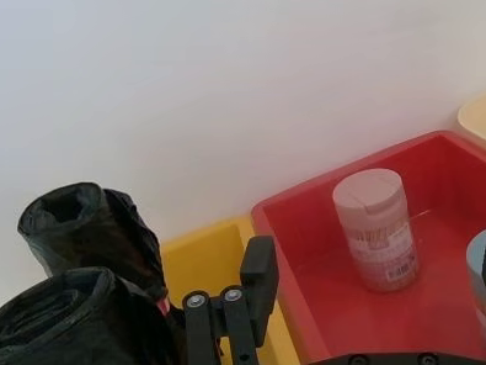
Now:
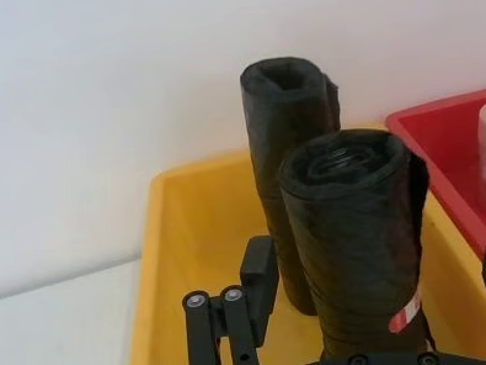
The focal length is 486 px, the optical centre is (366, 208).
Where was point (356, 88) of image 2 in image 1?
[212, 185]
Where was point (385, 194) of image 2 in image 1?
[75, 348]
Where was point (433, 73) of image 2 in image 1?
[295, 156]
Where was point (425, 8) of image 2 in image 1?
[268, 96]
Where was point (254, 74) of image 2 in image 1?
[32, 209]
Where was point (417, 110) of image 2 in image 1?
[284, 195]
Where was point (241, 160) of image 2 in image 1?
hidden
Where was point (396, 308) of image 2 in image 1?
out of view
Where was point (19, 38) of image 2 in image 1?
out of view
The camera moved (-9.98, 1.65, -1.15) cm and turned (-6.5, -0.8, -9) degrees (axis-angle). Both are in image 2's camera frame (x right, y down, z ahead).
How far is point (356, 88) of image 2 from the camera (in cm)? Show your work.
In image 1: (212, 185)
Lens distortion: small
With the camera's turn undone = (212, 185) rotated by (6.5, 0.8, 9) degrees = (227, 106)
Disparity in x = 227 - 356 = -129 px
Pixels from centre = 227 - 366 = -139 px
Depth = (focal length × move right - pixels from centre × move ahead) / disparity = (486 × (-9.98) - (-139) × (-1.15)) / (-129) = (-4850.28 - 159.85) / (-129) = -5010.13 / (-129) = 38.8 cm
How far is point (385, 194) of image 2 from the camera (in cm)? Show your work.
In image 1: (75, 348)
Lens distortion: small
With the camera's turn undone = (75, 348) rotated by (6.5, 0.8, 9) degrees = (76, 244)
Disparity in x = 76 - 385 = -309 px
Pixels from centre = 76 - 366 = -290 px
Depth = (focal length × move right - pixels from centre × move ahead) / disparity = (486 × (-9.98) - (-290) × (-1.15)) / (-309) = (-4850.28 - 333.5) / (-309) = -5183.78 / (-309) = 16.8 cm
